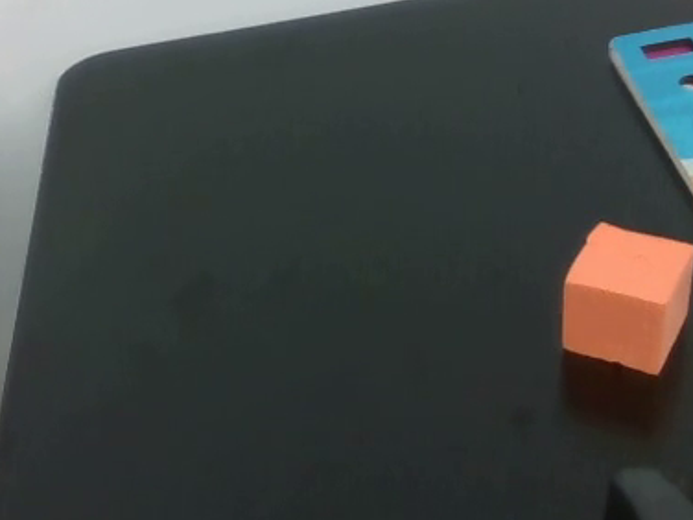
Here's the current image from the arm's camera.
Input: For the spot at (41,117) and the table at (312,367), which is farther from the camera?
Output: The spot at (41,117)
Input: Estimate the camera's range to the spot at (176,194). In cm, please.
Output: 50.1 cm
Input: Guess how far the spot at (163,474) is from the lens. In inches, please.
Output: 14.5 in
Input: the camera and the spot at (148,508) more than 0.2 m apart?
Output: Yes
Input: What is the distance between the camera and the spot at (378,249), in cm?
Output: 45.0 cm
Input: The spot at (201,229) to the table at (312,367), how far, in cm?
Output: 10.5 cm
